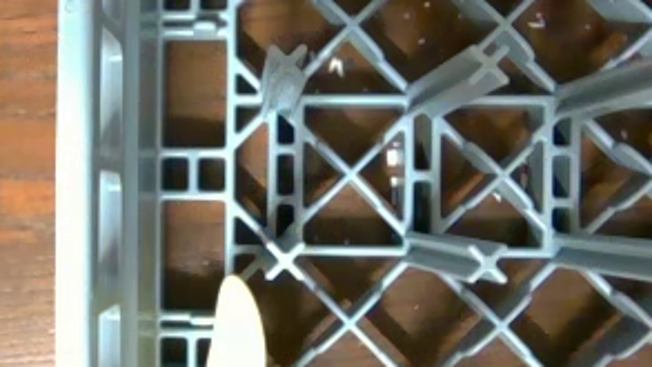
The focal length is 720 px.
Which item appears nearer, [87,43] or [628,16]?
[87,43]

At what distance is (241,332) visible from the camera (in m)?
0.247

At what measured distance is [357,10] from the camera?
28.4 centimetres

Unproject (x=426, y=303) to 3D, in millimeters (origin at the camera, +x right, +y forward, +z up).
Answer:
(37, 286, -47)

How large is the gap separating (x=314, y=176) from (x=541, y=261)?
0.088 m

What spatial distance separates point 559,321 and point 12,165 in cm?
22.1

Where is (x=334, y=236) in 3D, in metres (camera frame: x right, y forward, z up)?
(0.002, 0.276, -0.020)

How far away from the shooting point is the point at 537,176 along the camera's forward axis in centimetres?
27.8

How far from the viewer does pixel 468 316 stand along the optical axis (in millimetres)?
287

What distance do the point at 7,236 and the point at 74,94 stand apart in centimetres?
12.1

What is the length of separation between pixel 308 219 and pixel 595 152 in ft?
0.353

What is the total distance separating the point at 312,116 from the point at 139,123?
0.236 ft

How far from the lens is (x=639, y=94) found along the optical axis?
22.4cm

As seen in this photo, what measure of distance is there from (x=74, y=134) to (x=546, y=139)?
17.2cm

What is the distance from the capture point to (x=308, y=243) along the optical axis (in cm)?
27.4

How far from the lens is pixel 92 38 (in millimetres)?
181

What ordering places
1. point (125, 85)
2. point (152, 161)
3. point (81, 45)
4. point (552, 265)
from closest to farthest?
point (81, 45)
point (125, 85)
point (152, 161)
point (552, 265)

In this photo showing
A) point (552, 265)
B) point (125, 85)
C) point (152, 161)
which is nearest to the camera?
point (125, 85)

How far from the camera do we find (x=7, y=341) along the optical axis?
271mm

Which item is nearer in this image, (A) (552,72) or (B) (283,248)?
(B) (283,248)

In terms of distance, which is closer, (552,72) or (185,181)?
(185,181)

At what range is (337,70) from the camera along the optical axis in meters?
0.278

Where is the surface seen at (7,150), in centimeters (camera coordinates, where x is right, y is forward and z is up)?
(-12.7, 27.3, 1.4)
